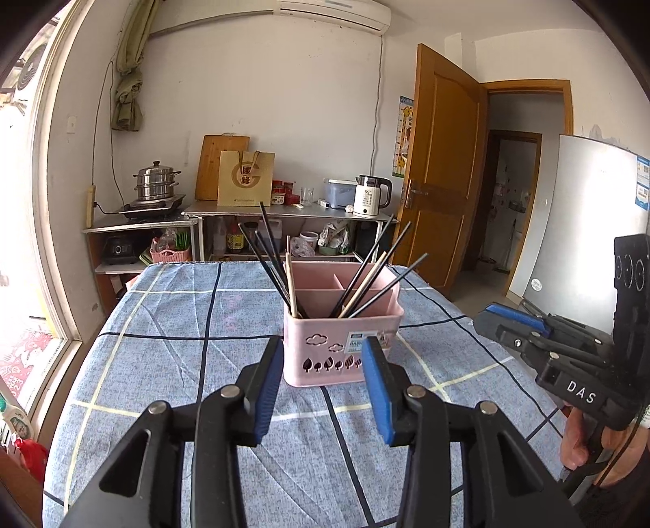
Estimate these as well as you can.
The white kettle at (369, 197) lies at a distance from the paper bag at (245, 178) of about 0.70 metres.
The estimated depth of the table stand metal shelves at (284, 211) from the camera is 1.32 metres.
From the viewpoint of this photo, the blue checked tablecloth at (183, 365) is 0.31 metres away.
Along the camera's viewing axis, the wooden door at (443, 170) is 1.40 metres out.
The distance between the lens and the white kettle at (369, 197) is 1.33 metres.
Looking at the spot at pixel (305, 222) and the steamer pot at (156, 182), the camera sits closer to the steamer pot at (156, 182).
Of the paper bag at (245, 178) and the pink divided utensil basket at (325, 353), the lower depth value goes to the pink divided utensil basket.
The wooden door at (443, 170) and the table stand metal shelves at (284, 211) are 1.07 metres apart.
